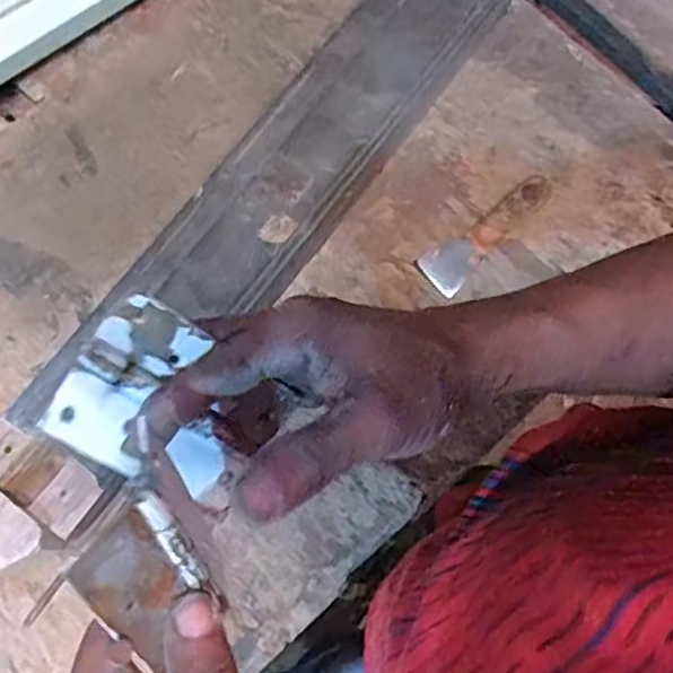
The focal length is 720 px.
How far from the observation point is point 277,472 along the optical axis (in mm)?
261

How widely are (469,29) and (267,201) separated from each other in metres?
0.274

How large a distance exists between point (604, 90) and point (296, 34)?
317mm

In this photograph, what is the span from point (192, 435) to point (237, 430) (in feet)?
0.077

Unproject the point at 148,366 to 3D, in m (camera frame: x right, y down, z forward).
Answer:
(-0.082, 0.013, 0.314)

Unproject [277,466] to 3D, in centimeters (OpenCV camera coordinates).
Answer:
(-2.2, 4.7, 26.2)

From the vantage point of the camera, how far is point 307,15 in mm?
744

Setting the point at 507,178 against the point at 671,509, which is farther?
the point at 507,178

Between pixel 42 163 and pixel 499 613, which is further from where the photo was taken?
pixel 42 163

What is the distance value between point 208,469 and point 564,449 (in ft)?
0.635

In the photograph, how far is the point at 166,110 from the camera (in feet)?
2.371

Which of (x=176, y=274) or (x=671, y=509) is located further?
(x=176, y=274)

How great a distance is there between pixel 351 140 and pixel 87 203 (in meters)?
0.262

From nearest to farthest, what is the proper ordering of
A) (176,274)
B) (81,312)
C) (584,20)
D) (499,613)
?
1. (499,613)
2. (176,274)
3. (81,312)
4. (584,20)

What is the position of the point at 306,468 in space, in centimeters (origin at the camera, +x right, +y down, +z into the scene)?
(-1.1, 4.8, 26.4)

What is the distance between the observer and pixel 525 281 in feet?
2.174

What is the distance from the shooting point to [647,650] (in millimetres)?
232

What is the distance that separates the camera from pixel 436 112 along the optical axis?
71.2cm

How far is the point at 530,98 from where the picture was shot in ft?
2.343

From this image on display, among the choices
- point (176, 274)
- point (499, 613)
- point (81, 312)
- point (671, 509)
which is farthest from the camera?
point (81, 312)

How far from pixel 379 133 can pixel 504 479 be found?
14.34 inches

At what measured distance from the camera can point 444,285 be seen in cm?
66.3

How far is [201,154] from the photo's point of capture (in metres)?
0.710
